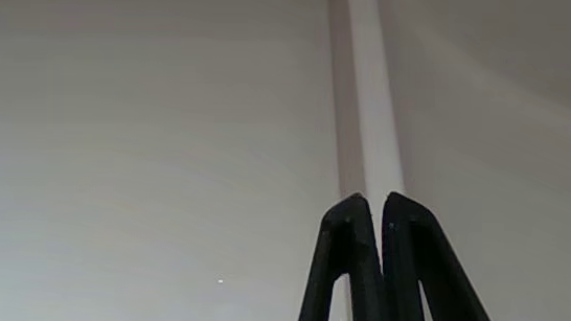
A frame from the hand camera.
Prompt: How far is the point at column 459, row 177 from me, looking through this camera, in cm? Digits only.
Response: 41.7

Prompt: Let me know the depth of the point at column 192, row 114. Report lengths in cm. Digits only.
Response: 39.9

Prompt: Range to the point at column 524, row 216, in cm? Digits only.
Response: 41.6

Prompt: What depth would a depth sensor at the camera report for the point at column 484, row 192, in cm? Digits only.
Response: 42.0

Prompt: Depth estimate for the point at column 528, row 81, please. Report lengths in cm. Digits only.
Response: 47.0

